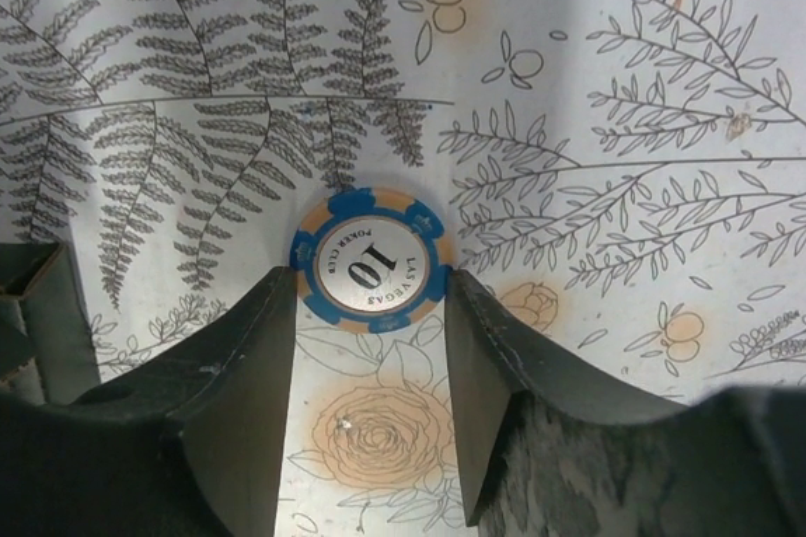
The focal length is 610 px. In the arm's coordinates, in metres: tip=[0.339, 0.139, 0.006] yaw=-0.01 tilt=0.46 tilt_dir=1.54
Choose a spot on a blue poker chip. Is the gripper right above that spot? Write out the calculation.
Blue poker chip: at (370, 248)
Where the gripper would land: (371, 278)
Offset right in the picture ≈ 0.000 m
Offset up in the picture ≈ 0.008 m
Picture right, in the arm's axes = (cos(yaw), sin(yaw)) = (cos(-0.01), sin(-0.01)) = (1.000, -0.010)
Picture up, in the arm's axes = (-sin(yaw), cos(yaw)) = (0.010, 1.000)
Move = offset right × picture right + offset up × picture up = 0.000 × (1.000, -0.010) + 0.008 × (0.010, 1.000) = (0.000, 0.008) m
Goal = tip + move = (0.339, 0.139) + (0.000, 0.008) = (0.339, 0.147) m
Length of the move = √(0.000² + 0.008²) = 0.008 m
Lined up (within 0.02 m)? 0.008 < 0.02, so yes
